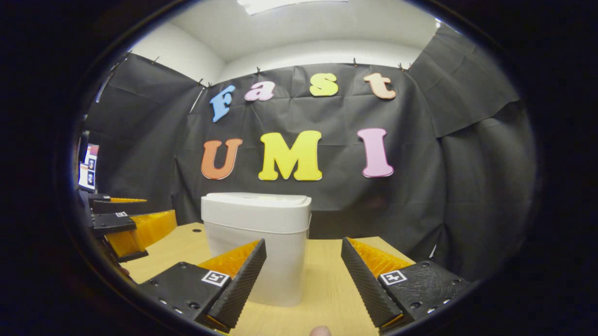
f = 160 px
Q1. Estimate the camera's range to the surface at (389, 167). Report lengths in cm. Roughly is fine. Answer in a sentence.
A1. In this image, the depth of the surface at (389, 167) is roughly 68 cm.

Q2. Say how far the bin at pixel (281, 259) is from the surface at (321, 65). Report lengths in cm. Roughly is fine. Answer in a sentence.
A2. The distance separating the bin at pixel (281, 259) and the surface at (321, 65) is roughly 128 cm.

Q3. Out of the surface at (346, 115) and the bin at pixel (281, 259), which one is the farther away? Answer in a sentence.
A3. Measured from the camera, the farther of the surface at (346, 115) and the bin at pixel (281, 259) is the surface at (346, 115).

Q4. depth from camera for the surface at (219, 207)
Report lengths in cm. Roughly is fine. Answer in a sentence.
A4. The camera's distance to the surface at (219, 207) comes out to 22 cm.

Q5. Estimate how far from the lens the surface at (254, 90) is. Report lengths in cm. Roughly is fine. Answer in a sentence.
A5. Measured from the camera, the surface at (254, 90) is 99 cm away.

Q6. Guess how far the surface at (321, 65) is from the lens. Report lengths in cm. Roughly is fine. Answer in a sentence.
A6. Along the camera's viewing axis, the surface at (321, 65) is 91 cm out.

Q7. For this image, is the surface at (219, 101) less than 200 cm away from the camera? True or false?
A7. True

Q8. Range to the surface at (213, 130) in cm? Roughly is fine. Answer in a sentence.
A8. The z-distance from the camera to the surface at (213, 130) is 98 cm.

